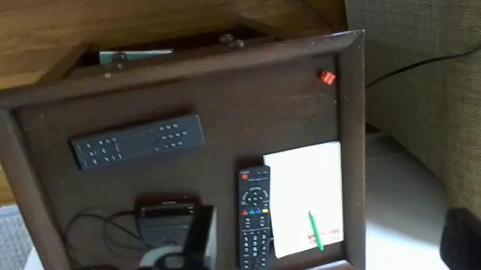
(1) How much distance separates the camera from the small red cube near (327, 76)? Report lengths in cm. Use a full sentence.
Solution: The range from the camera to the small red cube near (327, 76) is 62.0 centimeters.
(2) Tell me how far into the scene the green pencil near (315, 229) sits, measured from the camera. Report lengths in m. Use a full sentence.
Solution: The range from the camera to the green pencil near (315, 229) is 0.710 meters.
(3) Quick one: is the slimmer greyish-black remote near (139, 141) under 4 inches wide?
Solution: Yes.
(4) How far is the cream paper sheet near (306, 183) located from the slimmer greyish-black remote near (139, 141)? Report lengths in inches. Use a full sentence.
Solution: Going straight from the cream paper sheet near (306, 183) to the slimmer greyish-black remote near (139, 141) covers 10.5 inches.
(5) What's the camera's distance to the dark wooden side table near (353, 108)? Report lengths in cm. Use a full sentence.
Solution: In camera coordinates, the dark wooden side table near (353, 108) has a depth of 64.0 centimeters.
